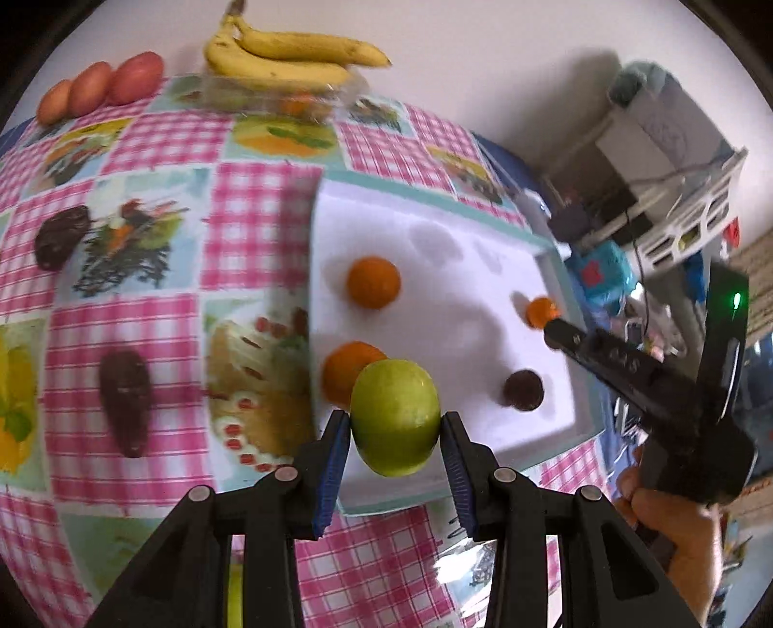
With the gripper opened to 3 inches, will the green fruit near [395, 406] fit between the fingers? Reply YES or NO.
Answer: YES
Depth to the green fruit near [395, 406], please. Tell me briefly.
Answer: Somewhere near 4 inches.
